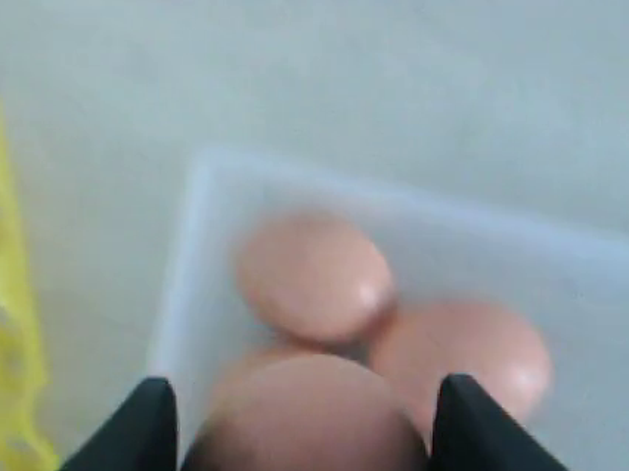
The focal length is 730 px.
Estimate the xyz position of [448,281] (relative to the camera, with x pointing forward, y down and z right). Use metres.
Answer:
(0.279, 0.018, 0.051)

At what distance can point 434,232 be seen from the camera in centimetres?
28.4

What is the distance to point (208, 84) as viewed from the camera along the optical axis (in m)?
0.31

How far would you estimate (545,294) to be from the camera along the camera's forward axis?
0.894 feet

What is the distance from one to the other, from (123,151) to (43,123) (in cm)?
4.1

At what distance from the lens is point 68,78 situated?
0.33 m

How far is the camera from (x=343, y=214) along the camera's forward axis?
29.0cm

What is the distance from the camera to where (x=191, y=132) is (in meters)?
0.31

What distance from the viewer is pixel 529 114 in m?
0.29

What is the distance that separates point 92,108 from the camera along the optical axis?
0.32 meters

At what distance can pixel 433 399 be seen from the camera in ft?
0.77

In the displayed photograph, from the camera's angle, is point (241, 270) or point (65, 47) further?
point (65, 47)

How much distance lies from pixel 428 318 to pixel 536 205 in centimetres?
6.7

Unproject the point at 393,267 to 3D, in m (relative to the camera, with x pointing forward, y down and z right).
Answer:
(0.282, 0.013, 0.031)

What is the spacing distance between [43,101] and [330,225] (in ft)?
0.50

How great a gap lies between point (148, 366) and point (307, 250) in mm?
89

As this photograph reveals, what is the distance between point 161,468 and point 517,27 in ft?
0.80

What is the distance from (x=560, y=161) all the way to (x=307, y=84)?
0.11 m

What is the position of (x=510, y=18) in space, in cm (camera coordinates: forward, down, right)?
(29.3, -8.7, 7.8)

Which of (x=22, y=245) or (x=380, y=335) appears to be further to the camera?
(x=22, y=245)

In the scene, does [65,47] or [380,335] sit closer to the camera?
[380,335]
